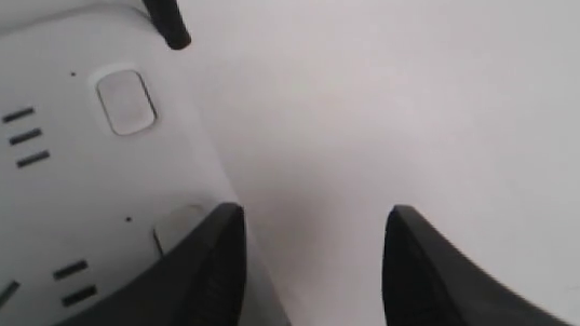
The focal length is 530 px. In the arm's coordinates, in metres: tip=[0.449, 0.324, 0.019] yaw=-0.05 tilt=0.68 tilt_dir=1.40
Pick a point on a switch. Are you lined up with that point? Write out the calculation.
Switch: at (177, 227)
Spot straight below the gripper: (297, 277)
Offset right in the image ≈ -0.033 m
Offset up in the image ≈ 0.010 m
Image right, in the arm's axes = (cos(yaw), sin(yaw)) = (cos(-0.05), sin(-0.05)) = (0.999, -0.050)
Image up, in the arm's axes = (-sin(yaw), cos(yaw)) = (0.050, 0.999)
Move = offset right × image right + offset up × image up = -0.033 × (0.999, -0.050) + 0.010 × (0.050, 0.999) = (-0.032, 0.012) m
Target = tip + move = (0.449, 0.324) + (-0.032, 0.012) = (0.417, 0.336) m
Length of the move = √((-0.032)² + 0.012²) = 0.034 m
Lined up (within 0.02 m)? 0.034 ≥ 0.02, so no
